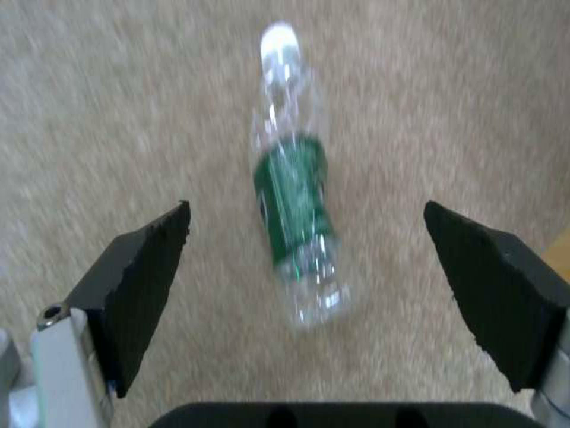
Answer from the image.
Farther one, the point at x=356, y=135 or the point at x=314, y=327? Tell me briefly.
Farther: the point at x=356, y=135

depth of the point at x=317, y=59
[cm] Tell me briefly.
Approximately 21.9 cm.

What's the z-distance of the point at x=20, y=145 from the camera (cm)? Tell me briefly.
Depth: 16.3 cm.

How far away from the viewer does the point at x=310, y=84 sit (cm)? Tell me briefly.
Looks like 20.8 cm.

